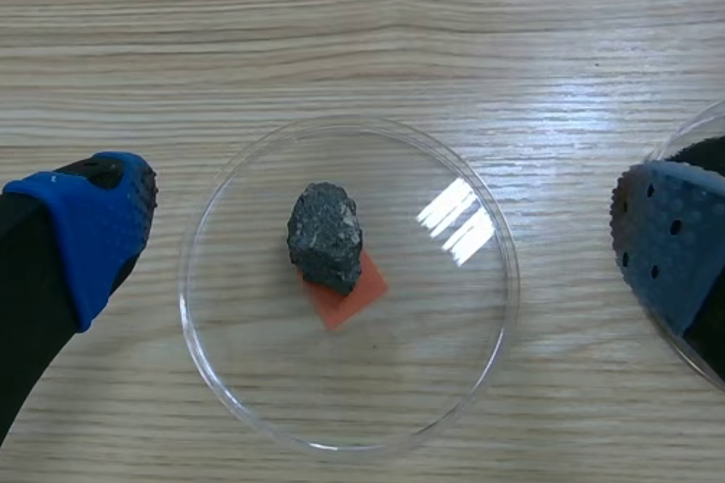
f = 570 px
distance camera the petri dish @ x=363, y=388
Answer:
156 mm
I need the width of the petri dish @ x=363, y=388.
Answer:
97 mm
